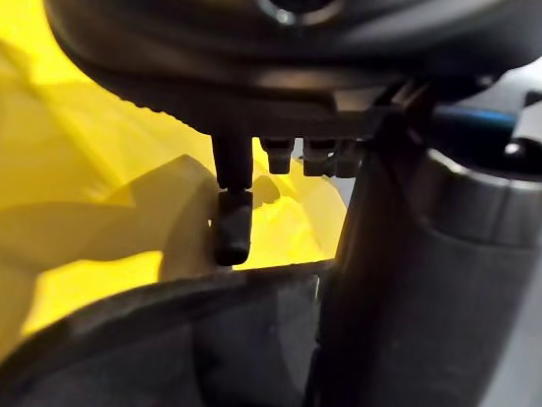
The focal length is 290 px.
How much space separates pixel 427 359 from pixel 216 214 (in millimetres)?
116

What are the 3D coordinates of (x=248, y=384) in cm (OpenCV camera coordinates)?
(-0.5, 4.4, 7.1)

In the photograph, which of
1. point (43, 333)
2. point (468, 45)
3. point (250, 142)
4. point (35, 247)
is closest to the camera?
point (468, 45)

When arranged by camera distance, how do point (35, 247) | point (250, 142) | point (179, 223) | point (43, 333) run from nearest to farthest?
point (43, 333) < point (35, 247) < point (250, 142) < point (179, 223)

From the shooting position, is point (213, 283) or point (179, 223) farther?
point (179, 223)

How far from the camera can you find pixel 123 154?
0.434ft

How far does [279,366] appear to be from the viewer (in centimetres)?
7.5

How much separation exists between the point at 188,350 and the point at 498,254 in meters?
0.063

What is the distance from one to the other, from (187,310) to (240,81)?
0.161ft

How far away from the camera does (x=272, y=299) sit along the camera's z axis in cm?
7.5

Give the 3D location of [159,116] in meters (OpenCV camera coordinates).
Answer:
(-0.056, -0.043, 0.156)

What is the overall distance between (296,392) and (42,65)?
0.470 ft

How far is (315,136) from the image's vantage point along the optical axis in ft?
0.233

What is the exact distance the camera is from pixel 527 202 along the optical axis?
0.126 ft

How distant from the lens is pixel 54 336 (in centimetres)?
6.2

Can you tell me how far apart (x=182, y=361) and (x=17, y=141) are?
0.091 m

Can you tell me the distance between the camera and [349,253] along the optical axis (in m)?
0.059

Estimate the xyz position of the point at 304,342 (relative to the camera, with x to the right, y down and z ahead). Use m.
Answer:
(0.009, 0.038, 0.078)

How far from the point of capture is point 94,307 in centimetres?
6.7

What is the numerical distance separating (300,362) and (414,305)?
0.141 ft

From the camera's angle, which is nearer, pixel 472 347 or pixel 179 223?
pixel 472 347

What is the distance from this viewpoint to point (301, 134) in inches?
2.84

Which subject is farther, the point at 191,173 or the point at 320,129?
the point at 191,173
